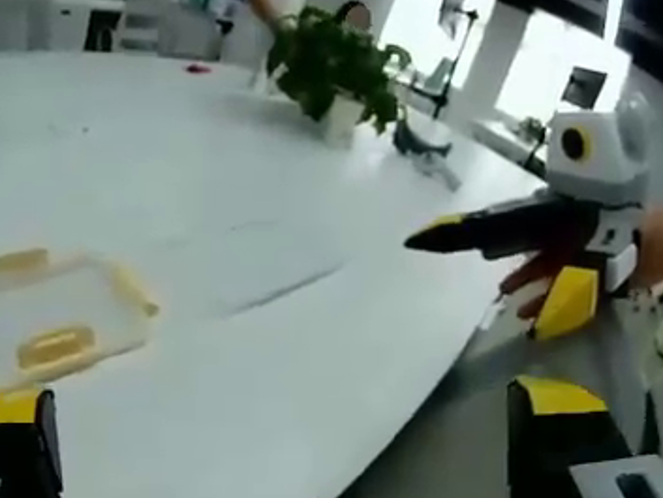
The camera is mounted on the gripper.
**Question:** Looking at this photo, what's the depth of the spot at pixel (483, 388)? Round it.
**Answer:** Looks like 36 centimetres.

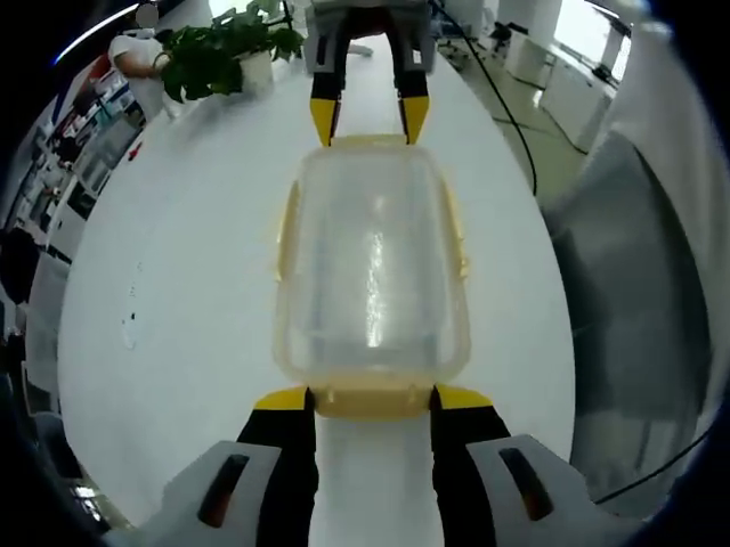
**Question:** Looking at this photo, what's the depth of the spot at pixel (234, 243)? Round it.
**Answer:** Looks like 26 centimetres.

